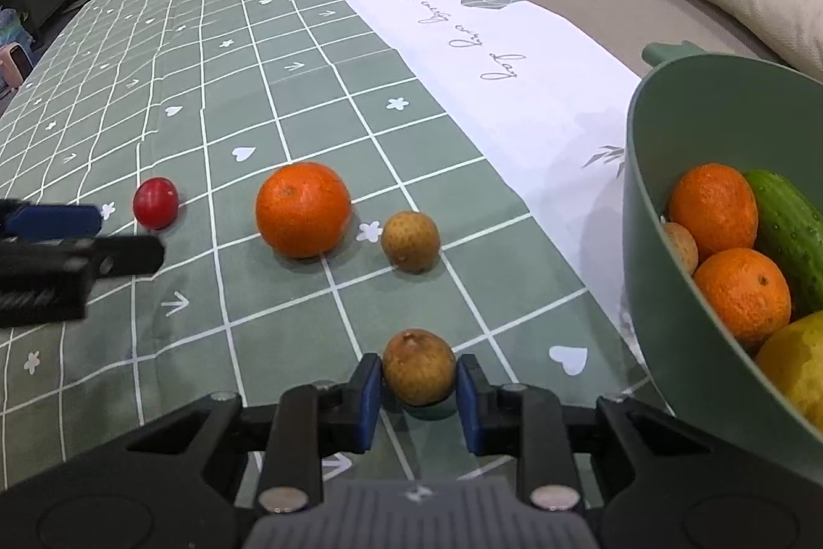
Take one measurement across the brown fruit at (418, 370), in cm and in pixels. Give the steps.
Physical size ≈ 2.5 cm
Edges: (403, 407), (434, 333)
Apparent size = √((434 − 403)² + (407 − 333)²) = 80 px
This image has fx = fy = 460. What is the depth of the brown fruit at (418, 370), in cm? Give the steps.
Depth = focal length × physical size / apparent size = 460 × 2.5 / 80 = 14.4 cm
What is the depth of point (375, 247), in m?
0.206
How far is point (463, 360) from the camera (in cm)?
12.8
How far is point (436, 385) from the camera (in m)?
0.132
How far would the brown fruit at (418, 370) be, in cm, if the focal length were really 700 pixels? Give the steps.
Depth = focal length × physical size / apparent size = 700 × 2.5 / 80 = 21.9 cm
